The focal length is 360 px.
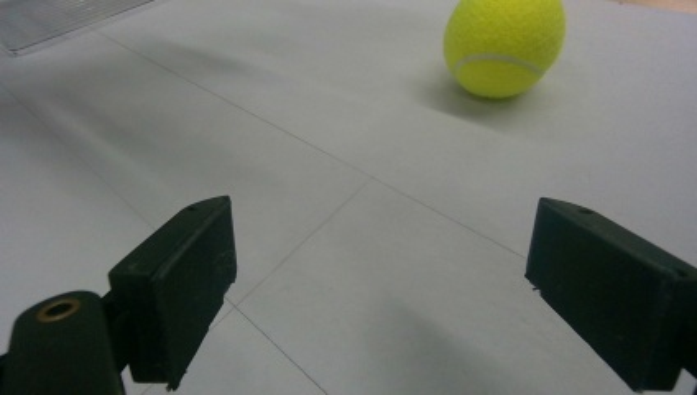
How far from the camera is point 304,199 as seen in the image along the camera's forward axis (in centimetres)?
18.5

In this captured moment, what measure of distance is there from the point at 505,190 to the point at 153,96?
0.24 meters

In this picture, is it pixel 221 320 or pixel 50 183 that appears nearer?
pixel 221 320

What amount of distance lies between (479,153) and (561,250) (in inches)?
5.22

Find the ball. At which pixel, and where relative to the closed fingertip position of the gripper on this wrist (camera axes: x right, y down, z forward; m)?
(503, 45), offset (0.074, -0.089, 0.076)

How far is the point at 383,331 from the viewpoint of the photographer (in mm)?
139

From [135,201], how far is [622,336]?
8.17 inches

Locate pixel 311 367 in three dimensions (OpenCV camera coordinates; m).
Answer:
(-0.013, 0.062, 0.131)

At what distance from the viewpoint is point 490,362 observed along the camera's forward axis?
129mm

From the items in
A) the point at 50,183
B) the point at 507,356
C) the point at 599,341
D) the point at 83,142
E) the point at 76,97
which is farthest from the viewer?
the point at 76,97

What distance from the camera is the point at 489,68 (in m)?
0.20

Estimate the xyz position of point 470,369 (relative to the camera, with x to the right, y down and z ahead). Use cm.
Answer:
(4.5, 6.2, 12.8)

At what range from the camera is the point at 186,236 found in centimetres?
7.6

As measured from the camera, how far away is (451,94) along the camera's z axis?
0.24m

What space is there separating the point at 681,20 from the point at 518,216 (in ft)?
0.88

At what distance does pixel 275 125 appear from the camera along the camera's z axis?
22.6cm

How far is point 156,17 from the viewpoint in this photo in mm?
346

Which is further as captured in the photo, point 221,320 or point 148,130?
point 148,130
